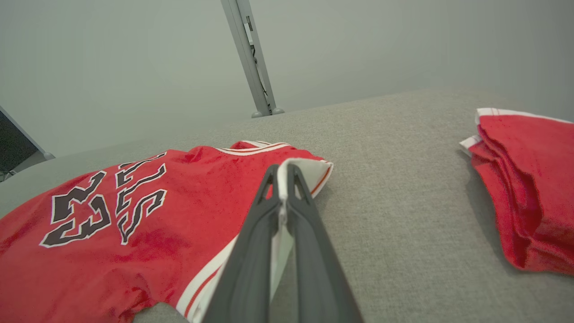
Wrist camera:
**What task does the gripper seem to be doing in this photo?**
It seems to be gripping a piece of clothing, probably to fold or arrange it.

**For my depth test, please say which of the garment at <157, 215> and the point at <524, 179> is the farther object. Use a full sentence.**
Between the garment at <157, 215> and the point at <524, 179>, the one lying at greater depth is the garment.

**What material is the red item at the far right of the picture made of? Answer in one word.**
Fabric

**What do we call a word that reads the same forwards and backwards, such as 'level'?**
A word that reads the same in both directions is called a palindrome.

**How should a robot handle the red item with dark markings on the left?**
It should pinch the edge gently and lift slowly so the fabric doesn't snag or bunch up.

